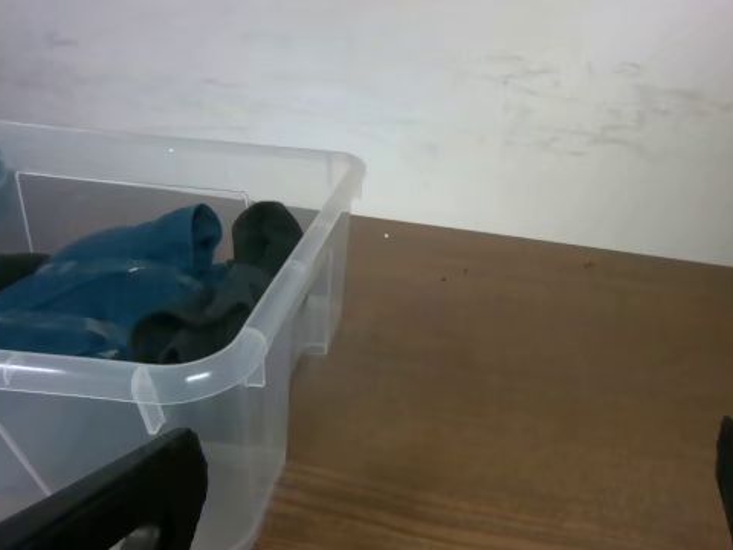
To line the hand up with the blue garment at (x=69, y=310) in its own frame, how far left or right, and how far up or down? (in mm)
Move the gripper 229 mm to the left and 75 mm down.

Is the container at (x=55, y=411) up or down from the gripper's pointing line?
For pointing at the container at (x=55, y=411), the required vertical shift in the gripper frame is down.

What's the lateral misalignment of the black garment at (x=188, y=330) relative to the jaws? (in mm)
Around 125 mm to the left.

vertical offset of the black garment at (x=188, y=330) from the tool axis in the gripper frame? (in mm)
It's 56 mm down.

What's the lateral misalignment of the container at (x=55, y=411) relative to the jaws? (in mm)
Around 143 mm to the left.

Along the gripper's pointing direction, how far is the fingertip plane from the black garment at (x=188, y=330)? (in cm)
13.6 cm forward.

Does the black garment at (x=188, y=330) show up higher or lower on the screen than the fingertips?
In the image, the black garment at (x=188, y=330) appears higher than the fingertips.

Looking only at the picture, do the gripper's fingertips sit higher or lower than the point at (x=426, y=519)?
The gripper's fingertips are higher in the picture.

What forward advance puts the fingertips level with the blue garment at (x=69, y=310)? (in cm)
About 19.2 cm, forward only.

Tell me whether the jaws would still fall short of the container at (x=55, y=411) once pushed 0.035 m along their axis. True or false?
True

